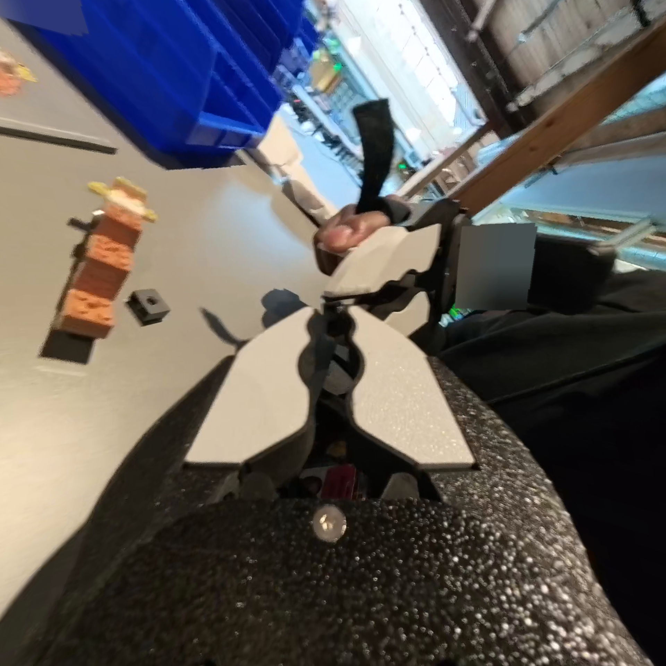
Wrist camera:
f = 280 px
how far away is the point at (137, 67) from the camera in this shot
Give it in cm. approx. 23 cm
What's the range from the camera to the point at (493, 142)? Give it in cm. approx. 491 cm
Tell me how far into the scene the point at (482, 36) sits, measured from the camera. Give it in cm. approx. 433 cm
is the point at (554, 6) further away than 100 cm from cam yep
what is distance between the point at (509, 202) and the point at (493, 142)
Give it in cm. approx. 124 cm
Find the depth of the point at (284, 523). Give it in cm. approx. 5 cm
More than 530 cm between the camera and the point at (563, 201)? nope
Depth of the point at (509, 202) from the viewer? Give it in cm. approx. 461 cm
